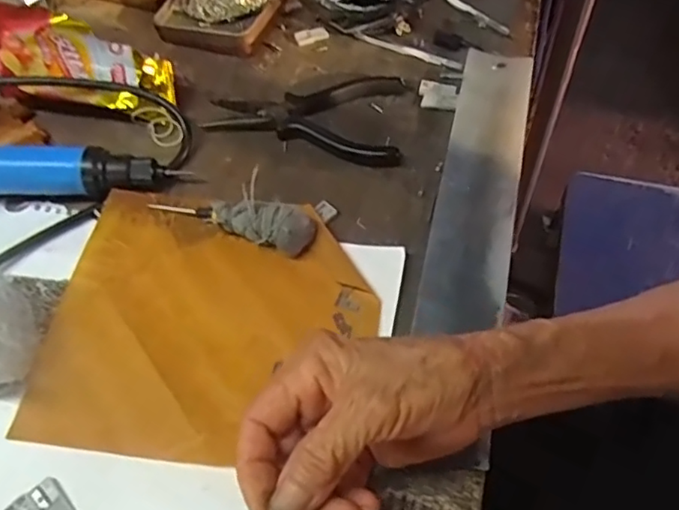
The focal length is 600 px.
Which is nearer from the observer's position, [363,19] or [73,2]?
[363,19]

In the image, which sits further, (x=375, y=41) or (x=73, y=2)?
(x=73, y=2)

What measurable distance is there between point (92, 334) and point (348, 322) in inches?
6.11

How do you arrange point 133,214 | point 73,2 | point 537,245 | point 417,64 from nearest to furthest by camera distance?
1. point 133,214
2. point 417,64
3. point 73,2
4. point 537,245

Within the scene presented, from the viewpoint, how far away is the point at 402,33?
1.760 ft

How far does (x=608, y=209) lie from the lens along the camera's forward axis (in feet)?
3.48

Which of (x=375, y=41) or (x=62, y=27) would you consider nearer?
(x=62, y=27)

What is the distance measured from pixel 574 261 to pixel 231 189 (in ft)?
2.46

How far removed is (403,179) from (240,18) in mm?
232

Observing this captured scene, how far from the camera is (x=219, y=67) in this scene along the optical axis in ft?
1.71

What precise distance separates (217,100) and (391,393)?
1.088 ft

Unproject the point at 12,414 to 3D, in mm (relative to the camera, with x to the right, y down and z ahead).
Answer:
(-186, 91, 344)

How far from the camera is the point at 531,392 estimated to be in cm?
27.2

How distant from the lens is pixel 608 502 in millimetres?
519

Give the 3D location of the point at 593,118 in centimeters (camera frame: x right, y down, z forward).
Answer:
(57.5, -30.9, 136.5)

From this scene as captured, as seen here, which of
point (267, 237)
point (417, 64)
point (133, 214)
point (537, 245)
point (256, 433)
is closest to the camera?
point (256, 433)

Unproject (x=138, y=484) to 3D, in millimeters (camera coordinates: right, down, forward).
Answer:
(-105, 120, 315)

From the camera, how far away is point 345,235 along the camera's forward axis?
40.3cm

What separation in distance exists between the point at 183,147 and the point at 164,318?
14.7 centimetres

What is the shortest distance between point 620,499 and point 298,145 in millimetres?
404

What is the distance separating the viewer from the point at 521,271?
109.9 centimetres

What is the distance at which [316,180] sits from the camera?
43.5 centimetres

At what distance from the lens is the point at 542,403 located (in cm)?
27.8
